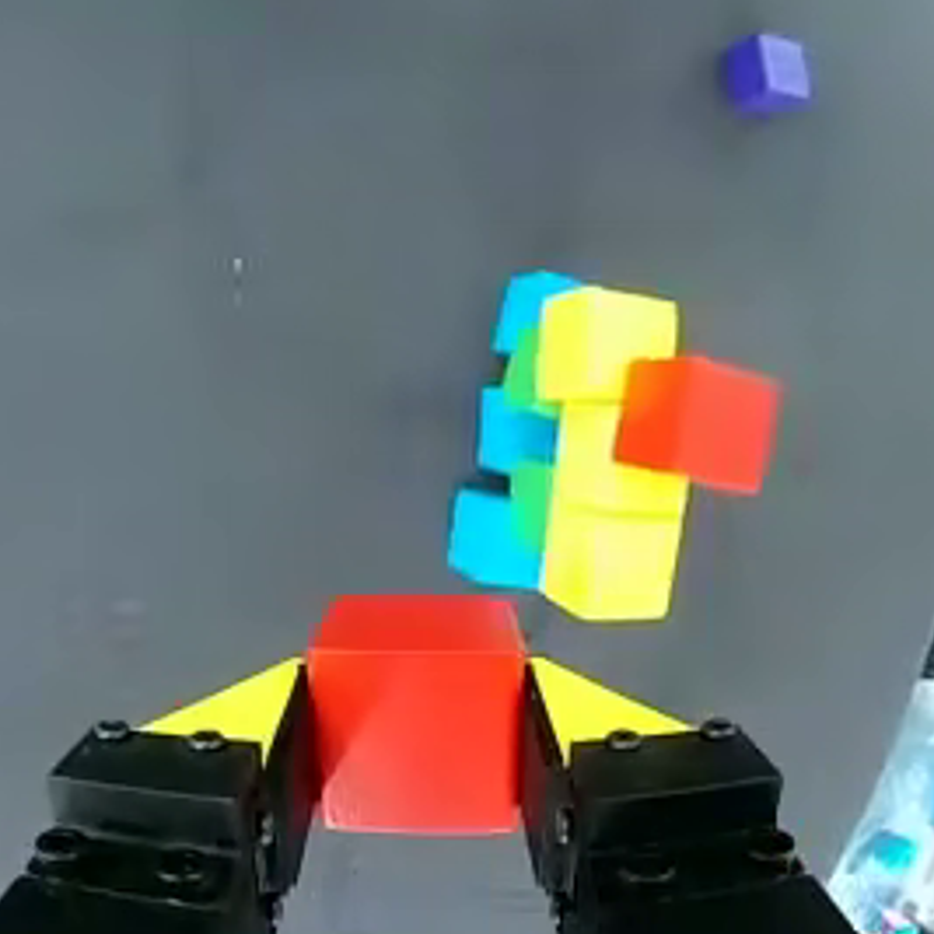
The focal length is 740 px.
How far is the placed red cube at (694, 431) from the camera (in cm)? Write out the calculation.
Real span: about 3.0 cm
Endpoints: (682, 478), (714, 360)
Span in the image = sqrt((714 - 682)^2 + (478 - 360)^2) = 122 px
Distance = focal length * real span / span in the image = 740 * 3.0 / 122 = 18.2 cm
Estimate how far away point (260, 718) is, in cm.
9.1
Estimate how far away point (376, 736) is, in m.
0.10
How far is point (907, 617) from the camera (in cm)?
35.6
